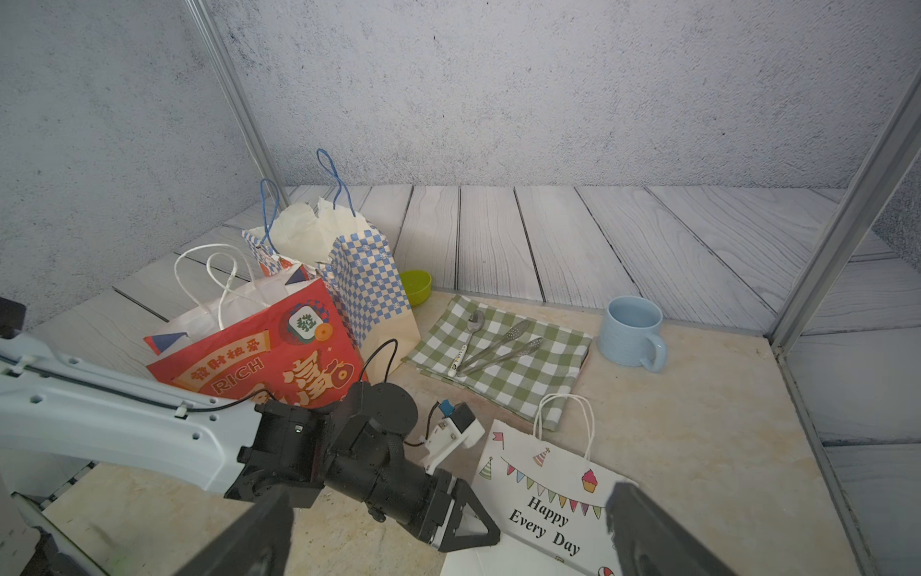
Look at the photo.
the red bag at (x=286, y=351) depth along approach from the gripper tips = 29.9 cm
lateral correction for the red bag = left
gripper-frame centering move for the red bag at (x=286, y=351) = left 23.1 cm, down 15.6 cm
